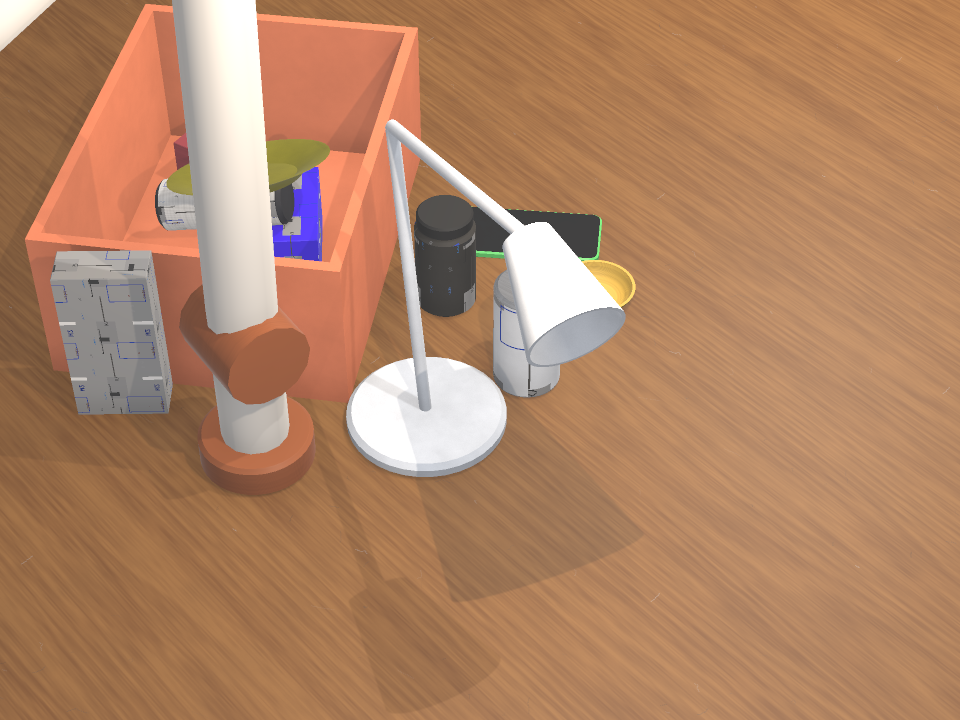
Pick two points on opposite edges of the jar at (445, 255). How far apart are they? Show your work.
Physical span: about 12.6 cm
Edge pixels: (445, 195), (445, 316)
Span in pixels = 316 - 195 = 121 px
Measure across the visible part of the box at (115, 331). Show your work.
Physical span: about 9.3 cm
Edge pixels: (63, 340), (162, 324)
Span in pixels = sqrt((162 - 63)^2 + (340 - 324)^2) = 100 px
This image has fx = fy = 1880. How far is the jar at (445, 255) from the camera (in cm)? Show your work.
Depth = focal length * physical span / span in pixels = 1880 * 12.6 / 121 = 195.8 cm
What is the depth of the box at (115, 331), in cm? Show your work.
Depth = focal length * physical span / span in pixels = 1880 * 9.3 / 100 = 174.8 cm
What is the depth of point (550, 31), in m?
2.302
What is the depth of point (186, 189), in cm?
184.8
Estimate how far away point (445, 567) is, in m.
1.689
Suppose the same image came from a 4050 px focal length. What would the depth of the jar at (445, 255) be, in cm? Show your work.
Depth = focal length * physical span / span in pixels = 4050 * 12.6 / 121 = 421.7 cm
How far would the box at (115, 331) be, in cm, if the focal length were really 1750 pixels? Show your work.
Depth = focal length * physical span / span in pixels = 1750 * 9.3 / 100 = 162.8 cm
